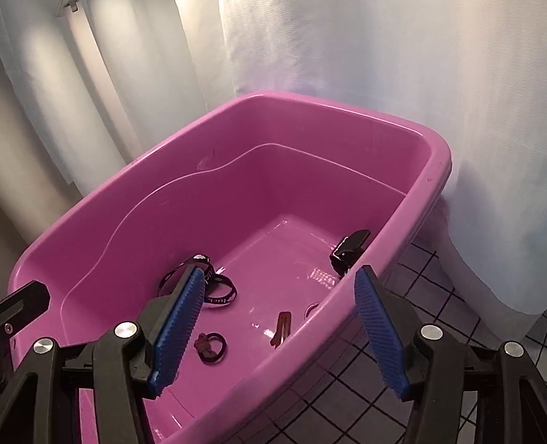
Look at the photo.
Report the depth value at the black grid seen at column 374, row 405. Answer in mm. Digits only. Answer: 237
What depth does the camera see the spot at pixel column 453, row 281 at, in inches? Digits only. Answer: 11.6
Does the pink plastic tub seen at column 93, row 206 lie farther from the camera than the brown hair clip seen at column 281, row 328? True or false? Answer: False
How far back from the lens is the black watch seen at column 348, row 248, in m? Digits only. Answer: 0.284
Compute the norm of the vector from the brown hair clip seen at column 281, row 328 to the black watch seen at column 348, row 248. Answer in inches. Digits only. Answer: 4.6
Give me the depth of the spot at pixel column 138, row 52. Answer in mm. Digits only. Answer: 355
